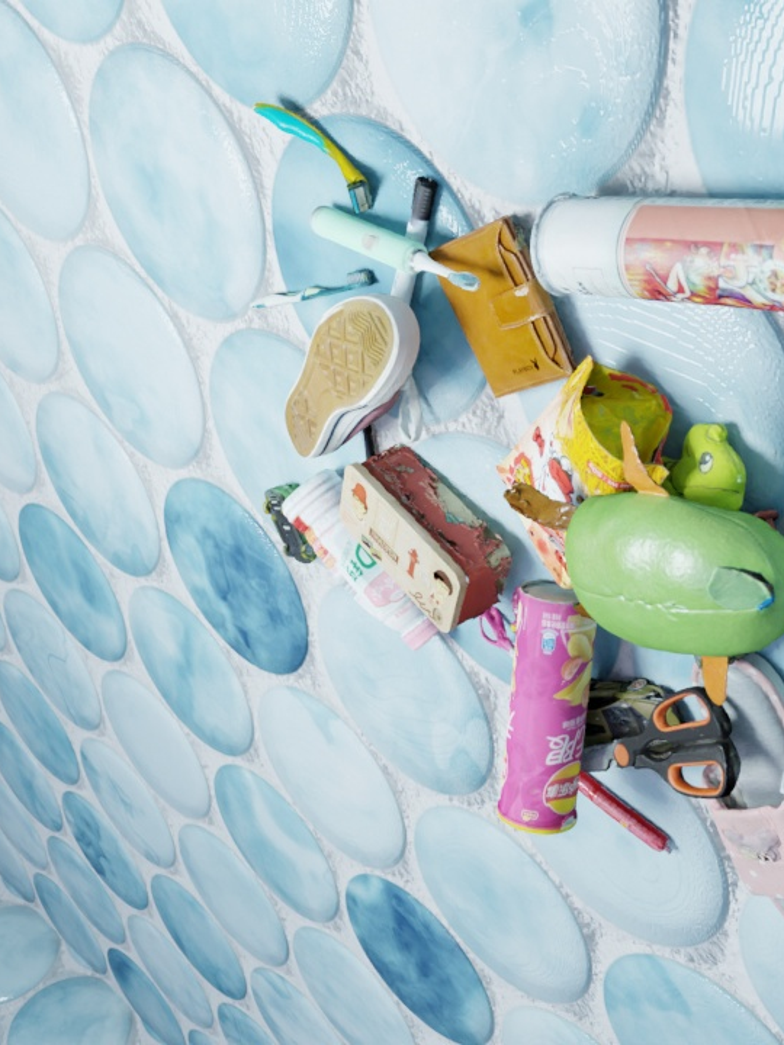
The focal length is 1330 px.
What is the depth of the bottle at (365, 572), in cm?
132.0
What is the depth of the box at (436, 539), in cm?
121.7
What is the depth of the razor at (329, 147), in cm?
110.6
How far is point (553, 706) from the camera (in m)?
1.111
